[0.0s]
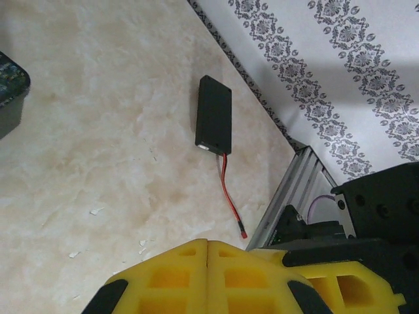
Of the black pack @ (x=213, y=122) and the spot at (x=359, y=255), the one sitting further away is the black pack @ (x=213, y=122).
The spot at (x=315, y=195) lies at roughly 0.62 m from the camera.
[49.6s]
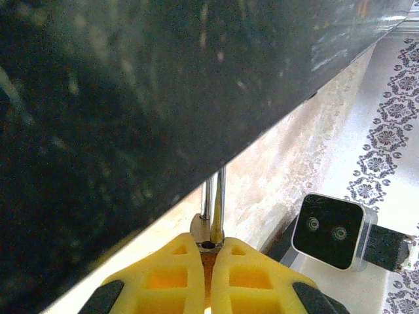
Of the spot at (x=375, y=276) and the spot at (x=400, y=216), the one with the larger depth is the spot at (x=400, y=216).
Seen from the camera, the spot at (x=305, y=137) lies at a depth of 0.34 m.
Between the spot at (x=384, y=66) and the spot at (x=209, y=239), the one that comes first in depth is the spot at (x=209, y=239).
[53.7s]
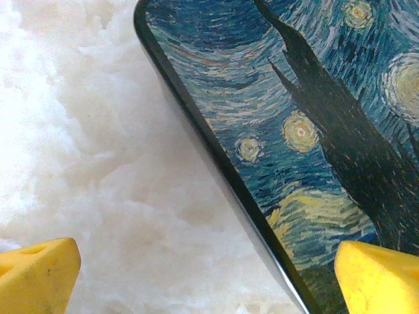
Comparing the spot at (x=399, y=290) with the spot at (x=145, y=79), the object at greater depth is the spot at (x=145, y=79).
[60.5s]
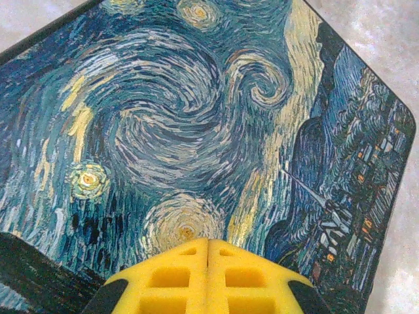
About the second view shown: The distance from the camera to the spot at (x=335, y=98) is 0.40 m.
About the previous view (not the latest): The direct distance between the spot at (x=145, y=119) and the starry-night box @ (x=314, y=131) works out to 0.12 m.
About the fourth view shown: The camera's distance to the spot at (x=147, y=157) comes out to 0.11 m.
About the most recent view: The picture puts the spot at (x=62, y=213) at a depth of 0.09 m.
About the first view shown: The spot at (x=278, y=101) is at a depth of 0.66 m.
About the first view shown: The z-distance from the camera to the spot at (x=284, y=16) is 0.54 m.
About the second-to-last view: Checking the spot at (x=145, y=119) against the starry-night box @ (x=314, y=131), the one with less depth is the starry-night box @ (x=314, y=131).
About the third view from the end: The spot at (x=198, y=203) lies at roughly 0.19 m from the camera.
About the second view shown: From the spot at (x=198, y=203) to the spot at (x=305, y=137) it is 0.21 m.
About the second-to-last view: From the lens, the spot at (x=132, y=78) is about 0.18 m away.
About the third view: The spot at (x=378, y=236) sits 0.10 m from the camera.
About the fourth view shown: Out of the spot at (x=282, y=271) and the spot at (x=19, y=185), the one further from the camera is the spot at (x=19, y=185).
